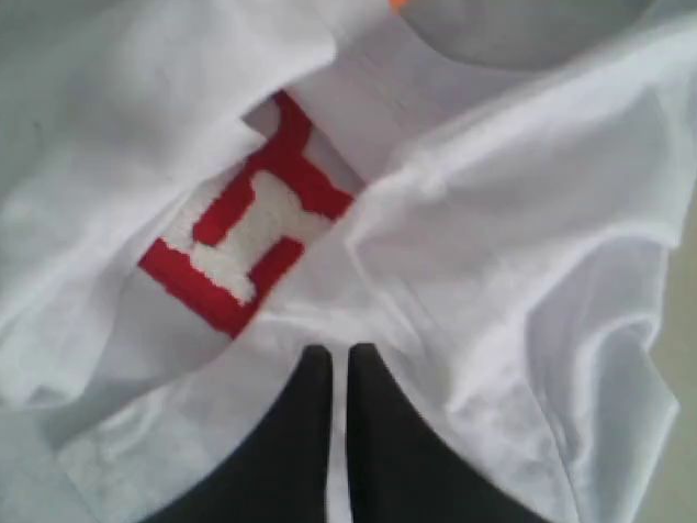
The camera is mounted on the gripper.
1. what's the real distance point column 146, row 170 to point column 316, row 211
58 mm
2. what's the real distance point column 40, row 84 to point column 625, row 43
191 mm
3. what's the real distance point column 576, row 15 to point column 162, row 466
211 mm
